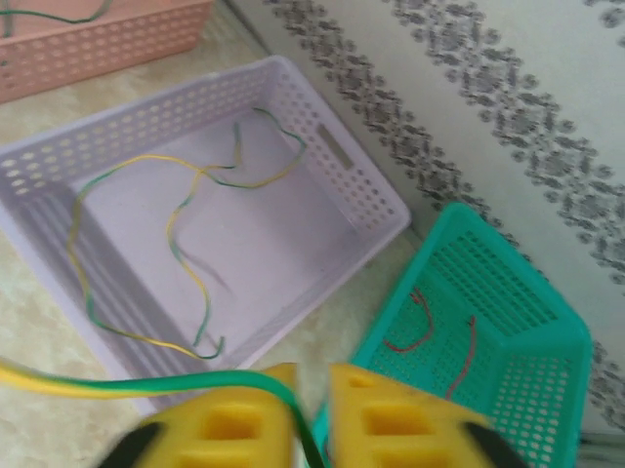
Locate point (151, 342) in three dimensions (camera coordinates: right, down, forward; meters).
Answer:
(-0.152, 0.099, 0.360)

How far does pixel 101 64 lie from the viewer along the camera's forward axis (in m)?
0.423

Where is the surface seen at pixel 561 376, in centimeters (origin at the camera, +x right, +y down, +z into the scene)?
(30.4, 17.0, 46.5)

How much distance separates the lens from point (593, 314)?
47.2 centimetres

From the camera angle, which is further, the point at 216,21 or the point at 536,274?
the point at 216,21

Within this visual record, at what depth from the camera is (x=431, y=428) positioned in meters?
0.065

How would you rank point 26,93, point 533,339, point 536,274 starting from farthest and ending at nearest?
point 533,339
point 536,274
point 26,93

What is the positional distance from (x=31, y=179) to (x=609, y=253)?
58.9 centimetres

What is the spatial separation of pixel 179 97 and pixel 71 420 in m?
0.312

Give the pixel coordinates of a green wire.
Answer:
(59,18)

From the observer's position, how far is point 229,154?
18.55 inches

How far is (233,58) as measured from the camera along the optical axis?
539 mm

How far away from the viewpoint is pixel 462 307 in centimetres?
54.4

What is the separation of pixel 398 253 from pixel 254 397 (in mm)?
479

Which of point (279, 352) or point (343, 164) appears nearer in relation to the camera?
point (279, 352)

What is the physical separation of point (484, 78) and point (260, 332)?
14.20 inches

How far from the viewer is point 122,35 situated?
0.405 metres

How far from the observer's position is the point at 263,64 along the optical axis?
440 millimetres
